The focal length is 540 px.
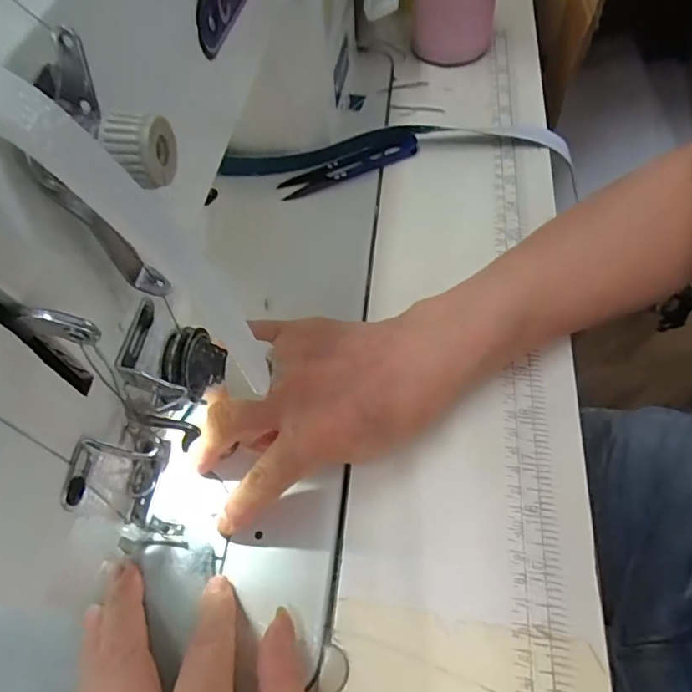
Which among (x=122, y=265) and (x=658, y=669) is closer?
(x=122, y=265)

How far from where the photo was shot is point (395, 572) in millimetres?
257

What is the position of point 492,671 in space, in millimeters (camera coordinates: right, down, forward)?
(64, 140, 235)

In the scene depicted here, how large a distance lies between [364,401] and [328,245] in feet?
0.59

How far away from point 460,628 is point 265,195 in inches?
11.32

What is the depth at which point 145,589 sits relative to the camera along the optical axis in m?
0.24

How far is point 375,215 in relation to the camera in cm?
37.4

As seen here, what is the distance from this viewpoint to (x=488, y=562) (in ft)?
0.84

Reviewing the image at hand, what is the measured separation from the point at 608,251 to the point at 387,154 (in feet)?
0.58

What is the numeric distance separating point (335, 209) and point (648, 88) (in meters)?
0.51

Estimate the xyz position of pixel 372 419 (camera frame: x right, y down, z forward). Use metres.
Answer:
(0.012, 0.034, 0.246)

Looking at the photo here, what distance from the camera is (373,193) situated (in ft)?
1.27

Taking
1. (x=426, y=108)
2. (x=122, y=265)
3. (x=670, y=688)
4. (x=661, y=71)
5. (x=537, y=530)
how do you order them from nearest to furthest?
(x=122, y=265) → (x=537, y=530) → (x=670, y=688) → (x=426, y=108) → (x=661, y=71)

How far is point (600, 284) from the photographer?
282 mm

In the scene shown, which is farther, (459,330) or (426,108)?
(426,108)

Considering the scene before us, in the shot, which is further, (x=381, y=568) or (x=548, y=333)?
(x=548, y=333)

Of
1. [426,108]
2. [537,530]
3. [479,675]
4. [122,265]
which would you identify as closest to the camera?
[122,265]

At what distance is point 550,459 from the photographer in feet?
0.91

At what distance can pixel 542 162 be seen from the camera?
401 millimetres

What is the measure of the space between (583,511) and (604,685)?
7.1 cm

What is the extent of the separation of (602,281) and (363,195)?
0.588 feet

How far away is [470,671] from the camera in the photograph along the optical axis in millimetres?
236

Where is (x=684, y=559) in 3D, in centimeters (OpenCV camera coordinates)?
(22.4, 14.1, 35.3)
